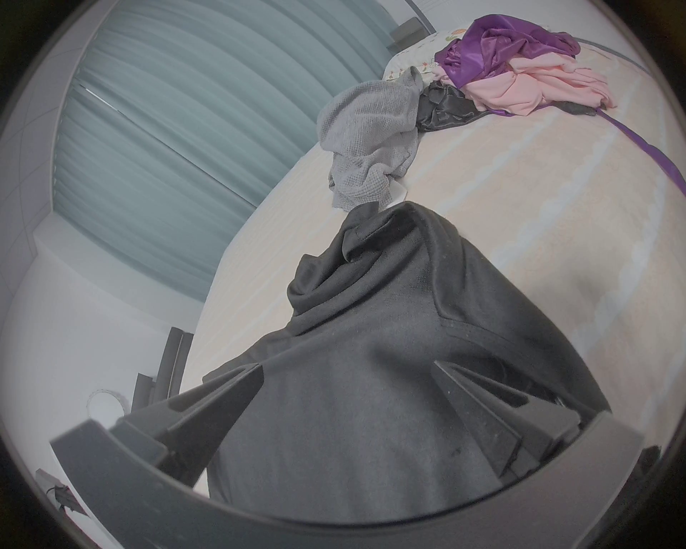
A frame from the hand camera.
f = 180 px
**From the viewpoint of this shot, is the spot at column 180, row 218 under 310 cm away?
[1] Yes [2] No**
1

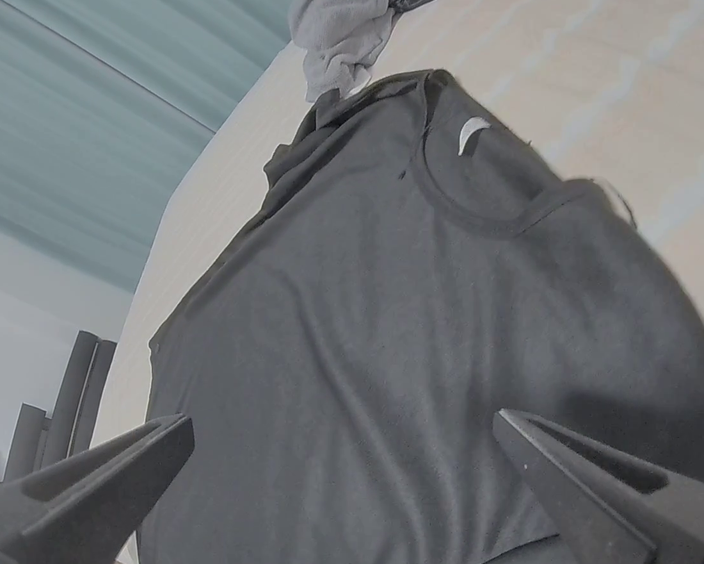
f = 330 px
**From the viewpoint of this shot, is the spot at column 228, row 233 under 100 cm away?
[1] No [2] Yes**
2

